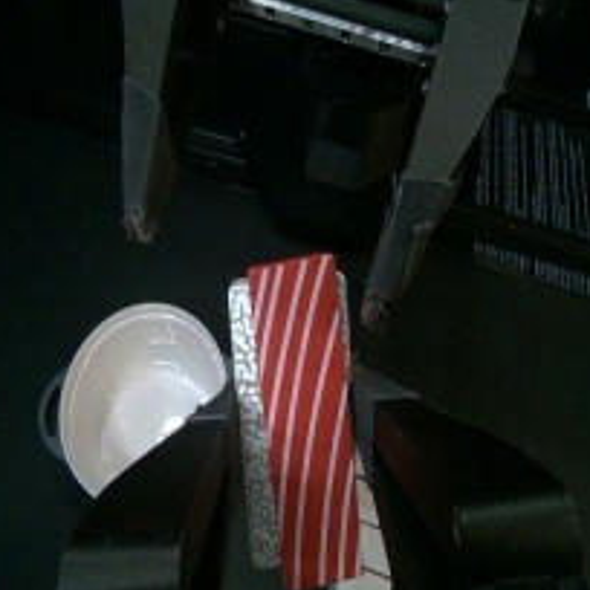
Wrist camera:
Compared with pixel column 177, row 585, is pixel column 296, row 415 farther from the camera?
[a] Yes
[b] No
[a]
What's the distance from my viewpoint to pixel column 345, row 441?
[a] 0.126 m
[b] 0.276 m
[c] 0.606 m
[a]
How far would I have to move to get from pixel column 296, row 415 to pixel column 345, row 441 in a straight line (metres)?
0.015 m.
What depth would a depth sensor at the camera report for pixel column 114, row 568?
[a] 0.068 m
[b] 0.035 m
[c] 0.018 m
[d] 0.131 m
[a]
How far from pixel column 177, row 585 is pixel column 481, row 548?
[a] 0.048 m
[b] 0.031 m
[a]
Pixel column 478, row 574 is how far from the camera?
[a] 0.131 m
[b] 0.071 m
[b]
